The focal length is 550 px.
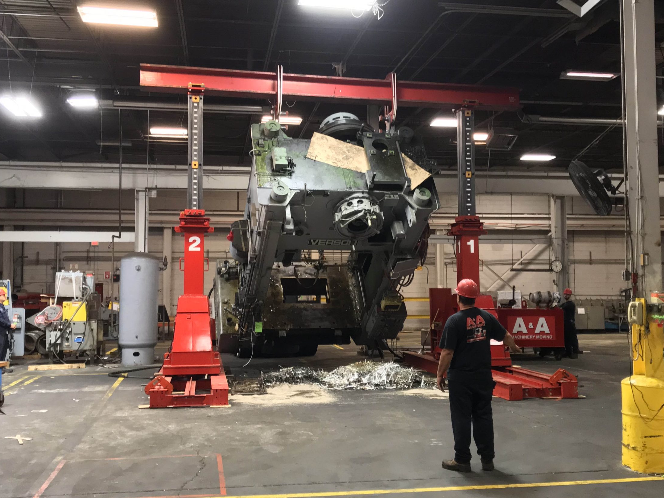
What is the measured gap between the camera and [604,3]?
886 cm

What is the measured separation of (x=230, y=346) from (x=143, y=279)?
2.45 meters

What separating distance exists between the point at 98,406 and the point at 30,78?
8.14 metres

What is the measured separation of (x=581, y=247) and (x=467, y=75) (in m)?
12.8

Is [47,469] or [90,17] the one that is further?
[90,17]

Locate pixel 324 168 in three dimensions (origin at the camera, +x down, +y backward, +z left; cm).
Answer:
(-107, -734, 11)

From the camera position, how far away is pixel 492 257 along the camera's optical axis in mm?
21822

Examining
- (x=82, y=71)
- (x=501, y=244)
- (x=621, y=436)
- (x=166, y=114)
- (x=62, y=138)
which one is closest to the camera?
(x=621, y=436)

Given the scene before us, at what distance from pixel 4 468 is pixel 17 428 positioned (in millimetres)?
1671

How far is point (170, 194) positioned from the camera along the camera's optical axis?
19942 millimetres

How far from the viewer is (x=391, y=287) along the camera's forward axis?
904cm

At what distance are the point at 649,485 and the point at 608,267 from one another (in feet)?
66.8

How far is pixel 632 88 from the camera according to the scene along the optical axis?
5.10 metres

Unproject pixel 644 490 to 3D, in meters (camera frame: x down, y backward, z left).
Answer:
(1.76, -3.99, -2.28)

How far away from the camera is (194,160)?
27.5 feet

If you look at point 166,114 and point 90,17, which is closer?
point 90,17

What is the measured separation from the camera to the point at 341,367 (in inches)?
372

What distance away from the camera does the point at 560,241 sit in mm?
21369

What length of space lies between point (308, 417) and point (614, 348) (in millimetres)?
11704

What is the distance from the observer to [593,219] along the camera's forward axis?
22.3 m

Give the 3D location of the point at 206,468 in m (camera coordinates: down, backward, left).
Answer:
(1.80, -4.51, 1.02)

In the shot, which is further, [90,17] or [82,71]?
[82,71]

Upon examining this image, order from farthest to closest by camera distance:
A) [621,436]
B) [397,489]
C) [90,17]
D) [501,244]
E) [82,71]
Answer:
[501,244] → [82,71] → [90,17] → [621,436] → [397,489]
